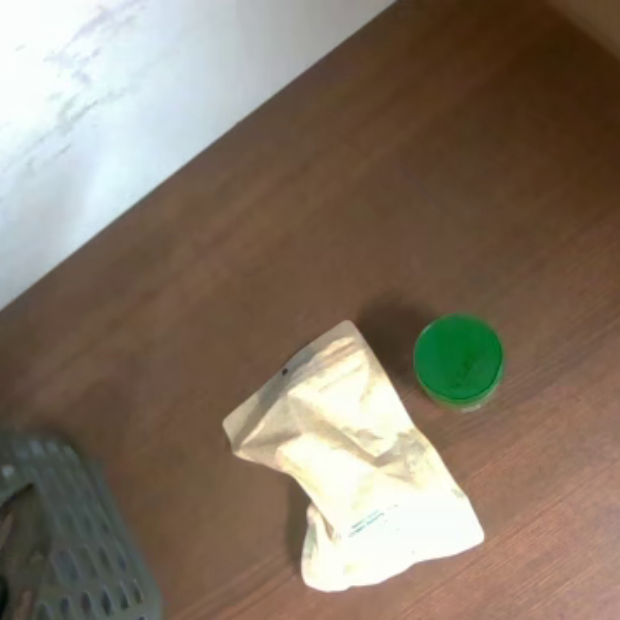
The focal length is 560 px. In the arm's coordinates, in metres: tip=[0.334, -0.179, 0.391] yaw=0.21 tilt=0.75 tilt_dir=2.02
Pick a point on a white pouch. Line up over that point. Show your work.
White pouch: at (321, 424)
Going straight down, the gripper lands at: (446, 487)
Offset right in the picture ~ -0.101 m
Offset up in the picture ~ 0.050 m
Picture right, in the arm's axes = (cos(yaw), sin(yaw)) = (cos(0.21), sin(0.21)) = (0.978, 0.208)
Picture up, in the arm's axes = (-sin(yaw), cos(yaw)) = (-0.208, 0.978)
Move = offset right * picture right + offset up * picture up = -0.101 * (0.978, 0.208) + 0.050 * (-0.208, 0.978) = (-0.109, 0.028) m
New position = tip + move = (0.334, -0.179) + (-0.109, 0.028) = (0.225, -0.151) m
Length of the move = sqrt((-0.109)**2 + 0.028**2) = 0.113 m
Lined up before the move (within 0.02 m)? 0.113 >= 0.02, so no
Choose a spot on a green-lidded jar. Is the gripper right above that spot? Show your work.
Green-lidded jar: at (458, 347)
Going straight down, the gripper lands at: (446, 487)
Offset right in the picture ~ 0.016 m
Offset up in the picture ~ 0.101 m
Picture right, in the arm's axes = (cos(yaw), sin(yaw)) = (cos(0.21), sin(0.21)) = (0.978, 0.208)
Picture up, in the arm's axes = (-sin(yaw), cos(yaw)) = (-0.208, 0.978)
Move = offset right * picture right + offset up * picture up = 0.016 * (0.978, 0.208) + 0.101 * (-0.208, 0.978) = (-0.005, 0.102) m
New position = tip + move = (0.334, -0.179) + (-0.005, 0.102) = (0.329, -0.077) m
Length of the move = sqrt((-0.005)**2 + 0.102**2) = 0.102 m
Lined up (within 0.02 m)? 0.102 >= 0.02, so no
